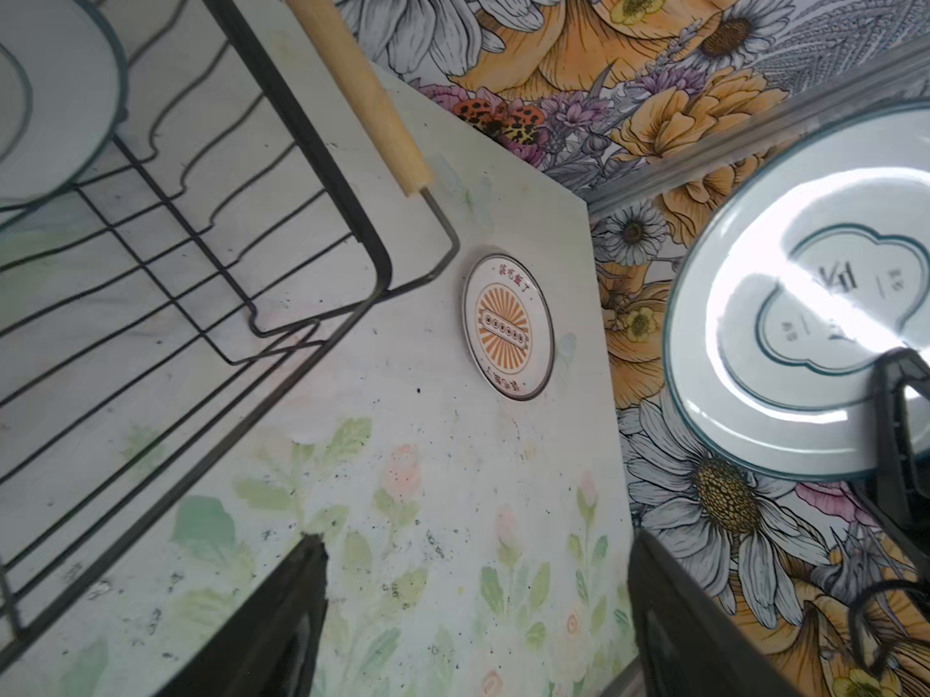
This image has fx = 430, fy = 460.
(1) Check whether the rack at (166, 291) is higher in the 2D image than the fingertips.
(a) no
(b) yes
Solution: b
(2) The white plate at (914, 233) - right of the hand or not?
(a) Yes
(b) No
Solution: a
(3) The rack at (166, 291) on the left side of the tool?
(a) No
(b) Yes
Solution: b
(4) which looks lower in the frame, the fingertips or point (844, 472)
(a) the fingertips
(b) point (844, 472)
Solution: a
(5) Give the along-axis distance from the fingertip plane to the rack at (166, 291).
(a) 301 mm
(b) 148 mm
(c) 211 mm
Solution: c
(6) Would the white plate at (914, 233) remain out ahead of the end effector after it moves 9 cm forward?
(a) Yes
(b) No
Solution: a
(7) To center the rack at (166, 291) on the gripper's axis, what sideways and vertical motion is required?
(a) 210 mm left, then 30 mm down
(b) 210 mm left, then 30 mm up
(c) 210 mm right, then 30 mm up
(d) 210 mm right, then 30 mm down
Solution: a
